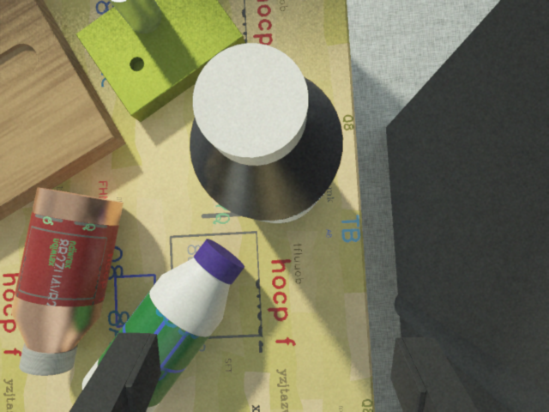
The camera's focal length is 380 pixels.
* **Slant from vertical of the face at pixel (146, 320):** 61°
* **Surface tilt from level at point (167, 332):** 8°
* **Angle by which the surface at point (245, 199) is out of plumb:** 27°
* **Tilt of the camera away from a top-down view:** 4°
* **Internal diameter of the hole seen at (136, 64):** 0.010 m
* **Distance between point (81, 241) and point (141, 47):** 0.134 m
